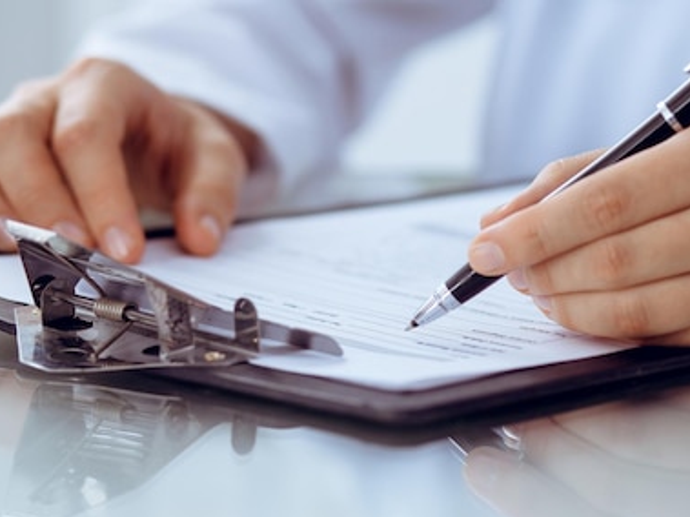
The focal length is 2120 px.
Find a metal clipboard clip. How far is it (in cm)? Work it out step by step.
Position in the image: (131, 317)
Endpoints: (33, 295), (339, 354)
Size in the image = √((339 - 33)² + (354 - 295)²) = 312 px
Real size ≈ 8.5 cm
Distance from the camera = focal length · real size / size in the image = 2120 · 8.5 / 312 = 57.8 cm
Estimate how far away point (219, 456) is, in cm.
52.7
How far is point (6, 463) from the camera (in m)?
0.53
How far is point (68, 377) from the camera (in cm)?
58.4
